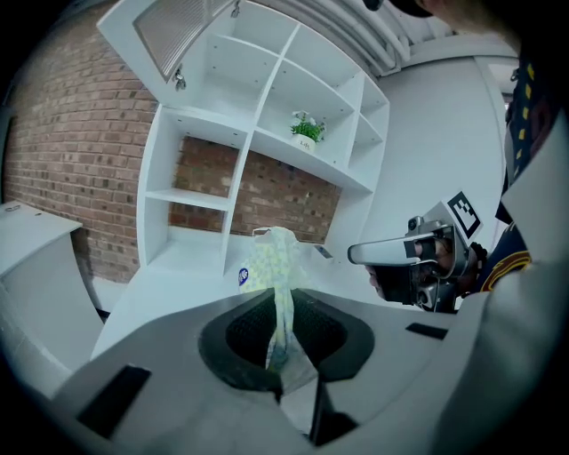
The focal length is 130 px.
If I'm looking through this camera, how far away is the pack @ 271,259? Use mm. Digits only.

120

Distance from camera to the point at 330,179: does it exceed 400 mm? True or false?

true

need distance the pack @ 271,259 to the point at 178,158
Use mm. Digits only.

717

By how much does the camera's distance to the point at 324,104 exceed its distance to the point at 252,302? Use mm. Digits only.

415

